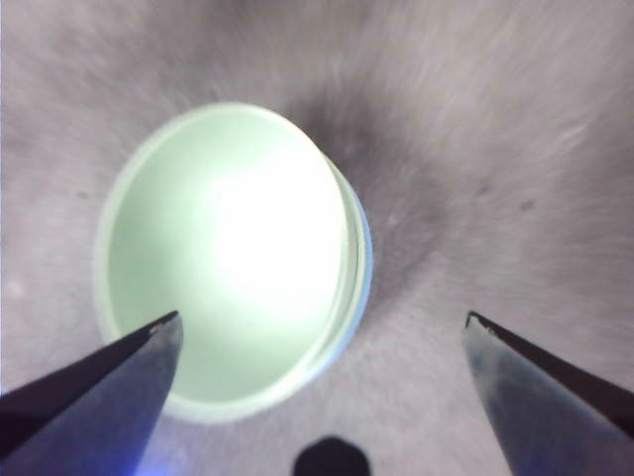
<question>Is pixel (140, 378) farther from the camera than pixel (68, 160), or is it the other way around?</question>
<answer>pixel (68, 160)</answer>
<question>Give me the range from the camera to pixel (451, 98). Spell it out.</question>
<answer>twenty-seven centimetres</answer>
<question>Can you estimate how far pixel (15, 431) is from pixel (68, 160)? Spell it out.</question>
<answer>thirty-two centimetres</answer>
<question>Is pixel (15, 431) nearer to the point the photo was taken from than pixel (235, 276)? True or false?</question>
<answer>true</answer>
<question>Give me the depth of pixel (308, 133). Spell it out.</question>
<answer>twenty-nine centimetres</answer>
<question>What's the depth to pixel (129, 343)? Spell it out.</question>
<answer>eleven centimetres</answer>
